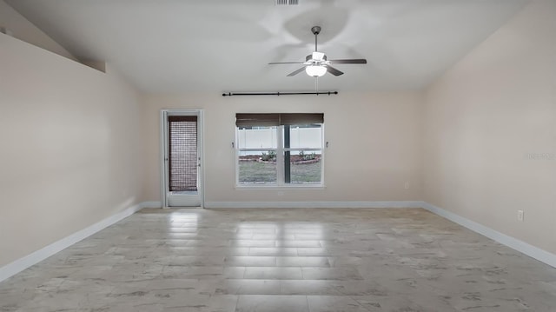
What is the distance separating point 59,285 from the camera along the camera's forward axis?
2795mm

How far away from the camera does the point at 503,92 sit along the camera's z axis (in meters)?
3.91

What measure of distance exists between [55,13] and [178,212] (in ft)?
12.1

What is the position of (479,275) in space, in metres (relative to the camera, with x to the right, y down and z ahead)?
(2.02, 1.20, 2.95)

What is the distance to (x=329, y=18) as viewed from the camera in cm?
388

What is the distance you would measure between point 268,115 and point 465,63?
11.7 feet

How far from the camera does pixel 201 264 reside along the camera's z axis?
3254 mm

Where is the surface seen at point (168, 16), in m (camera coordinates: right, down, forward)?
(-1.44, -1.83, 3.85)

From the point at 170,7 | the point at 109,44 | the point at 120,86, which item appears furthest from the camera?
the point at 120,86

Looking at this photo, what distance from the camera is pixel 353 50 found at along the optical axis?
15.2ft

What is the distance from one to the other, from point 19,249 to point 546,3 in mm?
6359

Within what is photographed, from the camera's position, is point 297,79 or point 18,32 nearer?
point 18,32

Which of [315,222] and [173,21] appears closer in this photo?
[173,21]

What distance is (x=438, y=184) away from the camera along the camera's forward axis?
5586 millimetres

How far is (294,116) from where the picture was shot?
614 cm

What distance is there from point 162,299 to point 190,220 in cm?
274

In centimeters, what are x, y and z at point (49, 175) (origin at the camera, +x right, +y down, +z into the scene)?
(-282, 24, 364)

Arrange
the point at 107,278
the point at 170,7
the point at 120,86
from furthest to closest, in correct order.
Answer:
1. the point at 120,86
2. the point at 170,7
3. the point at 107,278

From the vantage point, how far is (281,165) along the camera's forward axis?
20.9 ft

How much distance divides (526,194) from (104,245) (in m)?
5.40

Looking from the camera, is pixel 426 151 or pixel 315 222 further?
pixel 426 151

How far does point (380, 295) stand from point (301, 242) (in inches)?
58.6

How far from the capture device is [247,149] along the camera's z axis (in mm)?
6316
